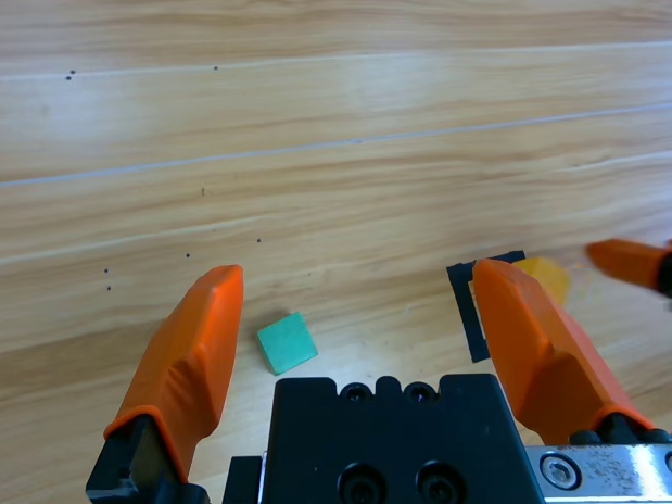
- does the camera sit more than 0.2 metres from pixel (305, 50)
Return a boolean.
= true
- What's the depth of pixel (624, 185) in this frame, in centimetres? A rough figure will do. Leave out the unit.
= 55
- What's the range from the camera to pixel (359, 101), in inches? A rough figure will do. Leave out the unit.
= 19
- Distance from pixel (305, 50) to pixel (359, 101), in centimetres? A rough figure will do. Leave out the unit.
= 8
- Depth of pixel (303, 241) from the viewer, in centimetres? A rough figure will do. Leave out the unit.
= 42
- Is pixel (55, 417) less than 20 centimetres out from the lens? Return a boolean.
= false
